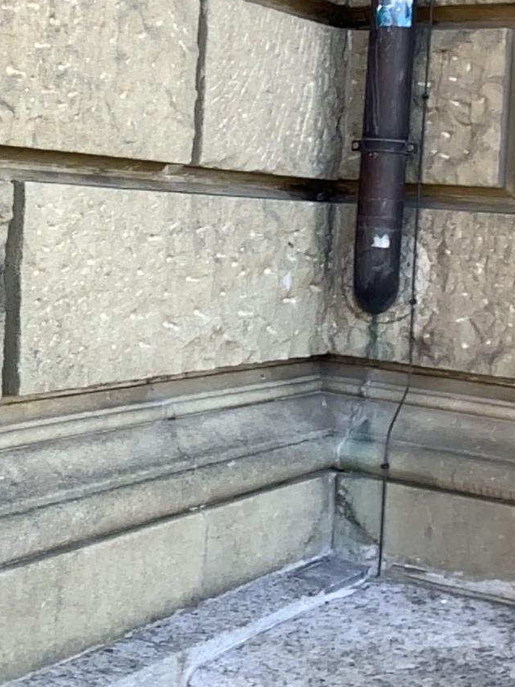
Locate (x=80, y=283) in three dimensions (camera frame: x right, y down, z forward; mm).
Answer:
(-386, -132, 2843)

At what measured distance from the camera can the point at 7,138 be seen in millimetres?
2532

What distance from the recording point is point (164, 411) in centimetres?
318

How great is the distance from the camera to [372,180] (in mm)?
3563

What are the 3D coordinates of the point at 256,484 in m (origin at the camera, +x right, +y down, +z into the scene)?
(0.00, 0.35, 3.35)

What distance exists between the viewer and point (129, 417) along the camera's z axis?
307 cm

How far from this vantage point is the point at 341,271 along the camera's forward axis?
3.69 m

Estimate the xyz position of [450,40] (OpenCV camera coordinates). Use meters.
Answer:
(0.54, -0.84, 3.49)

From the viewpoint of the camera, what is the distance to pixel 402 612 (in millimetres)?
3177

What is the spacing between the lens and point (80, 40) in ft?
8.90

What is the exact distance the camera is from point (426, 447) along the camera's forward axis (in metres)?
3.54

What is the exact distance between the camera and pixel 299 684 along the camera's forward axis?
9.31ft
